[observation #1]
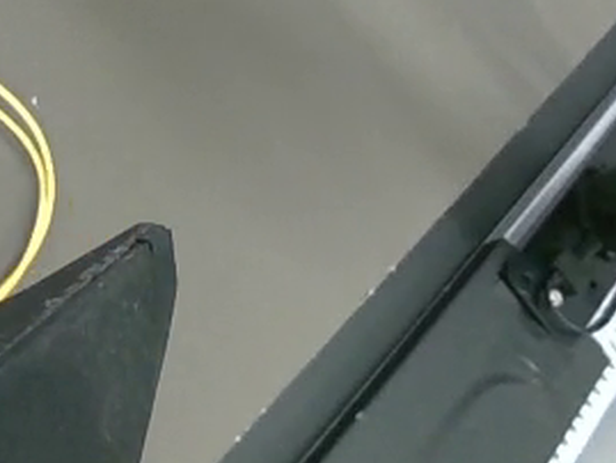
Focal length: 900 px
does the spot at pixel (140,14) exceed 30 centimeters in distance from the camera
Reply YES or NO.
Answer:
YES
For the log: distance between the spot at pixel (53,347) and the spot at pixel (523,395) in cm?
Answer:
48.3
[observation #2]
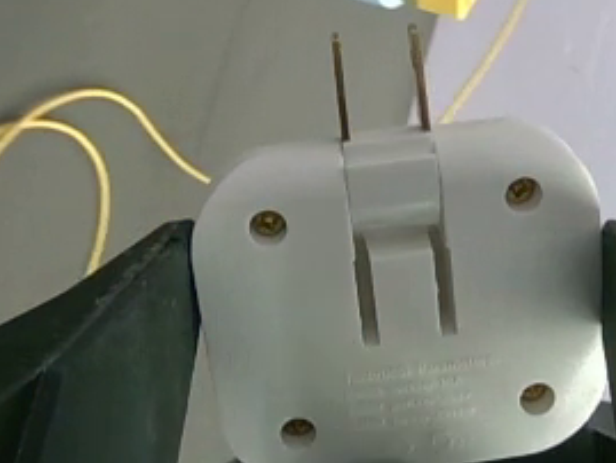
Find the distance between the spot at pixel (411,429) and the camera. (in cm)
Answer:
14.7
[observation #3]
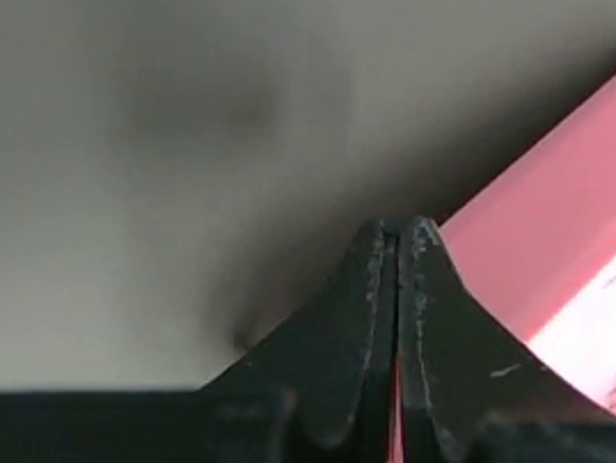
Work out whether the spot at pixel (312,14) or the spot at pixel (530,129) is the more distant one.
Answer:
spot at pixel (530,129)
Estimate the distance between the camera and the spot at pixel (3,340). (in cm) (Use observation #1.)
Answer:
9.8
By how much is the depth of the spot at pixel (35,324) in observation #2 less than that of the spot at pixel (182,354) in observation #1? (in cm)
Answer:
35.9
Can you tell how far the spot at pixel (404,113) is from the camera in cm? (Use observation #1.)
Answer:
55.0
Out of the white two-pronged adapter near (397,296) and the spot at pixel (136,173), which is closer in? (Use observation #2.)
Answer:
white two-pronged adapter near (397,296)
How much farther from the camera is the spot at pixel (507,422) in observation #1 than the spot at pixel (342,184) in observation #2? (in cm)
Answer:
40.8
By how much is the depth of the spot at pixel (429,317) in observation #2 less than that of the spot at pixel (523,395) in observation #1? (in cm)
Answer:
41.1
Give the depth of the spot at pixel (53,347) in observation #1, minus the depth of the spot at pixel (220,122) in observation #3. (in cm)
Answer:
-5.2
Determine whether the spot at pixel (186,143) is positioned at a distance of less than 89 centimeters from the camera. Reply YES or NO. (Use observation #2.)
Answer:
YES
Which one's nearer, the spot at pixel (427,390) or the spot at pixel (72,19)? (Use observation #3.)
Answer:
spot at pixel (427,390)
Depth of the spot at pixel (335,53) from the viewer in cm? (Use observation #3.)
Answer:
15.8
